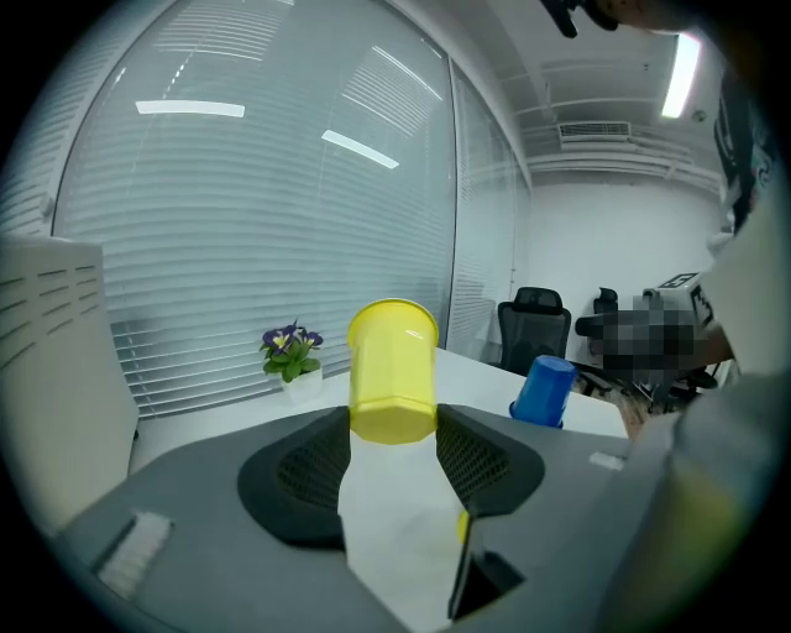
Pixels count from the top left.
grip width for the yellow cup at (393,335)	4.7 cm.
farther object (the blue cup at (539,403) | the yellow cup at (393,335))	The blue cup.
